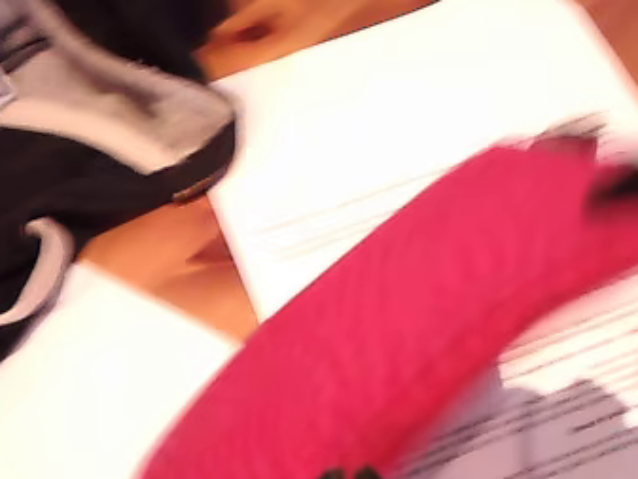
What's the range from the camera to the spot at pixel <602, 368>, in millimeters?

The spot at pixel <602, 368> has a depth from the camera of 355 millimeters.

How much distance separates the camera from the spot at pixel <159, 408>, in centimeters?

The spot at pixel <159, 408> is at a depth of 35.4 centimeters.

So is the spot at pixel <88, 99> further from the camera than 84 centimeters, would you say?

no

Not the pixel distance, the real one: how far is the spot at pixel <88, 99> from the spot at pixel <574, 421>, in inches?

Going straight from the spot at pixel <88, 99> to the spot at pixel <574, 421> covers 10.8 inches.

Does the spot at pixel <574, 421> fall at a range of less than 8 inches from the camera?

no

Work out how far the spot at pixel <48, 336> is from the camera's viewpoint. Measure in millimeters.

Measured from the camera, the spot at pixel <48, 336> is 374 millimeters away.

